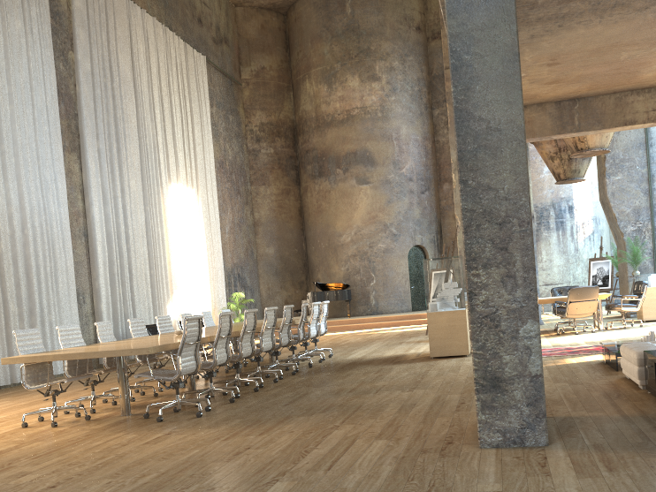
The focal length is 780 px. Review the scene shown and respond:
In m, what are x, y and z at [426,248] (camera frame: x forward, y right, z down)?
(27.22, 3.43, 0.12)

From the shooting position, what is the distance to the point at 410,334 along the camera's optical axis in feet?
62.5

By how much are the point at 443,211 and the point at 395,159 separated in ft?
9.10

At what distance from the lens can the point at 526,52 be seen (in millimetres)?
9793

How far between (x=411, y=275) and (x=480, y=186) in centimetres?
2199

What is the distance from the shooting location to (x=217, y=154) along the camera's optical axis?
979 inches

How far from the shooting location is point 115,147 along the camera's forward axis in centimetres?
1769

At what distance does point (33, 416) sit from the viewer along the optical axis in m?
8.81

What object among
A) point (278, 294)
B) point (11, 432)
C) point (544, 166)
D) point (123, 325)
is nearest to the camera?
point (11, 432)

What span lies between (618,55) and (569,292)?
524 centimetres

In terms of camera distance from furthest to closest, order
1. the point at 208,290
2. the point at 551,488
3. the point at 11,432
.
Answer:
the point at 208,290 → the point at 11,432 → the point at 551,488

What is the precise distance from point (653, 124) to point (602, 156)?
6.66 meters

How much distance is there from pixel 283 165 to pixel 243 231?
3389mm

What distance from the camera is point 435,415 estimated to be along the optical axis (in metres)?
6.56

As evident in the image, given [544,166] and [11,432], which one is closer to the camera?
[11,432]

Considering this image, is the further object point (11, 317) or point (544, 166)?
point (544, 166)

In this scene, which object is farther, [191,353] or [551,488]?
[191,353]

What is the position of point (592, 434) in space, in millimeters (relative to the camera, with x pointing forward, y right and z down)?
(5254, 1817, 1291)

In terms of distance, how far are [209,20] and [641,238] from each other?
14962 mm

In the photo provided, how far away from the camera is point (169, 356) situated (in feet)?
34.1

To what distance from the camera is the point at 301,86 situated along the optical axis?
2837 cm

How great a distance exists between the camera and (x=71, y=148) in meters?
16.2

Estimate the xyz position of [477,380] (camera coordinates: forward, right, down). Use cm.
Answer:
(511, 100, 89)
